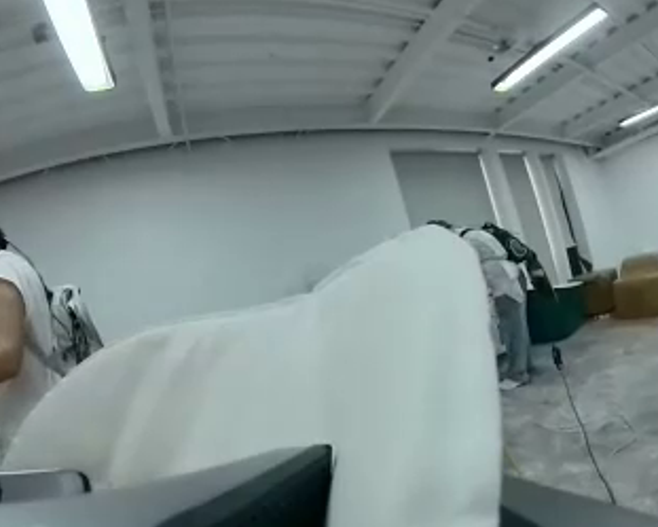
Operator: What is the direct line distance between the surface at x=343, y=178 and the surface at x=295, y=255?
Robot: Between the surface at x=343, y=178 and the surface at x=295, y=255, the distance is 95 cm.
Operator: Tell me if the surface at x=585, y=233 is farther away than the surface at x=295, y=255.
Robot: Yes.
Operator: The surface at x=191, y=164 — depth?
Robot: As far as I can tell, the surface at x=191, y=164 is 277 cm from the camera.
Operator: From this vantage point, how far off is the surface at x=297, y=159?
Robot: The image puts the surface at x=297, y=159 at a depth of 308 cm.
